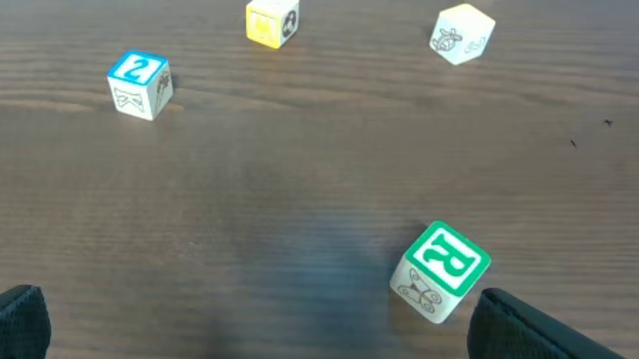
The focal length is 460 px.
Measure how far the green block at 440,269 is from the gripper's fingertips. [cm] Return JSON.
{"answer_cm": 13.7}
